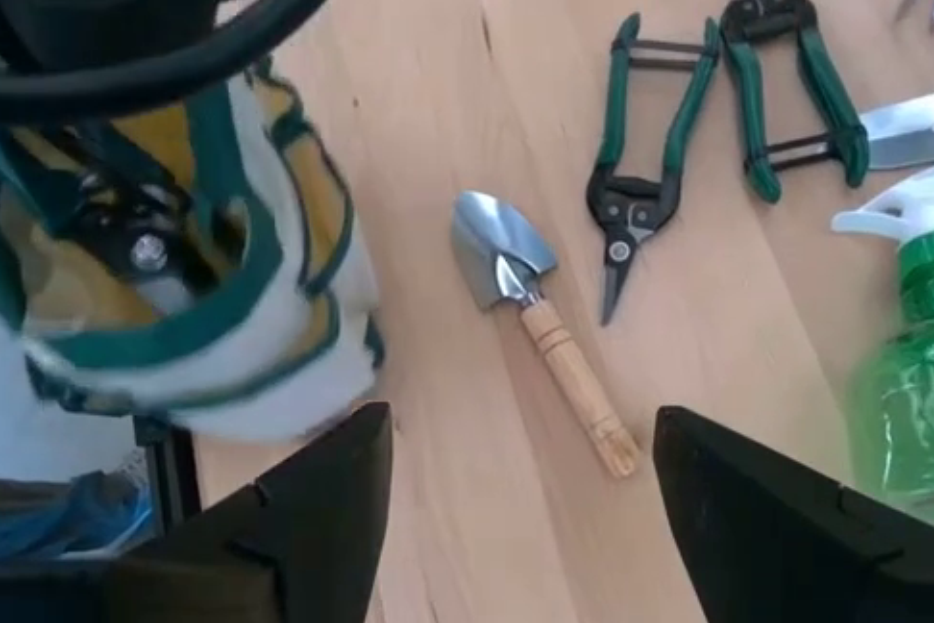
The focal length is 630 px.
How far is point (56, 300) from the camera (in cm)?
21.3
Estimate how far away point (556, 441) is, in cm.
30.9
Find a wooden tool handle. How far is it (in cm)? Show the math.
Position in the image: (575, 377)
Edges: (533, 306), (631, 471)
Size in pixels = sqrt((631 - 533)^2 + (471 - 306)^2) = 192 px
Actual size: about 9.2 cm
Depth = focal length * actual size / size in pixels = 630 * 9.2 / 192 = 30.2 cm
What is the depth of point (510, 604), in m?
0.297
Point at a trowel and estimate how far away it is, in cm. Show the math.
Position in the image: (502, 252)
Edges: (475, 193), (593, 445)
Size in pixels = sqrt((593 - 475)^2 + (445 - 193)^2) = 278 px
Actual size: about 14.9 cm
Depth = focal length * actual size / size in pixels = 630 * 14.9 / 278 = 33.8 cm
